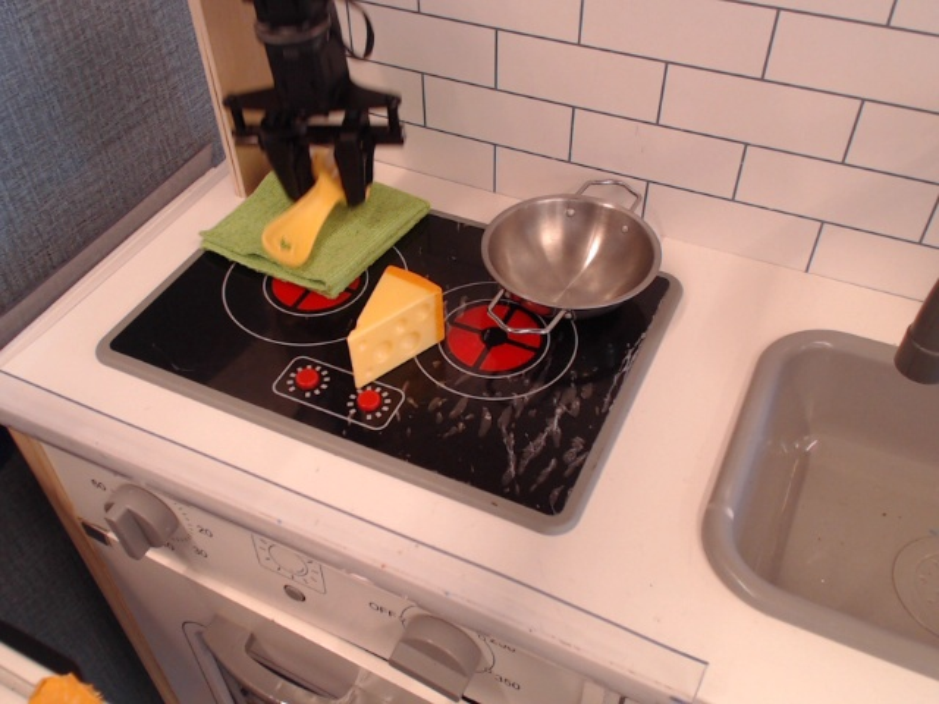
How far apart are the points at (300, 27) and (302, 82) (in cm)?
3.2
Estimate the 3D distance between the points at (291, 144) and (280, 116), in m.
0.017
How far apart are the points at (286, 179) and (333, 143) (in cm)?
3.8
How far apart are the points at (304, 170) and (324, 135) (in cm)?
3.8
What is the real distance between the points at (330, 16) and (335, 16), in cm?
0.8
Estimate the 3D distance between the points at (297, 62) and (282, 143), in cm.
5.2
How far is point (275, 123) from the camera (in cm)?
51.1
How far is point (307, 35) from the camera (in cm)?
45.7
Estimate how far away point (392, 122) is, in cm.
50.2
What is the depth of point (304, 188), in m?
0.544
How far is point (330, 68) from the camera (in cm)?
49.2
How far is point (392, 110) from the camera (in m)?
0.497
